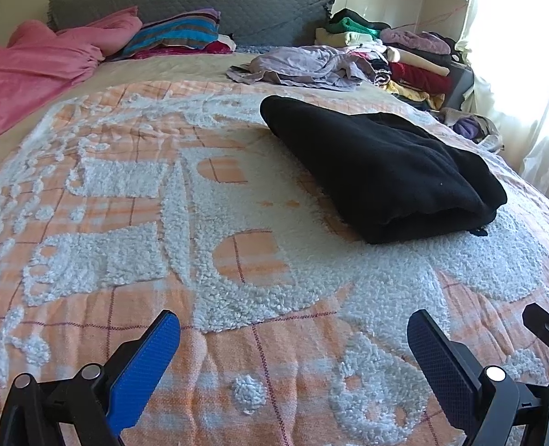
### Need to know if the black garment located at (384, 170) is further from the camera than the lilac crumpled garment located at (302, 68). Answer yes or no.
no

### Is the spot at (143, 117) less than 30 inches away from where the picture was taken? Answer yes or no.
yes

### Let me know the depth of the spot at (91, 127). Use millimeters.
336 millimeters

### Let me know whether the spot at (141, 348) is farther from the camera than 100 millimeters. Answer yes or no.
no

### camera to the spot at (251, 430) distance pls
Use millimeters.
97 millimeters

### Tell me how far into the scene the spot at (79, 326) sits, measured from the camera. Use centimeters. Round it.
12 centimeters

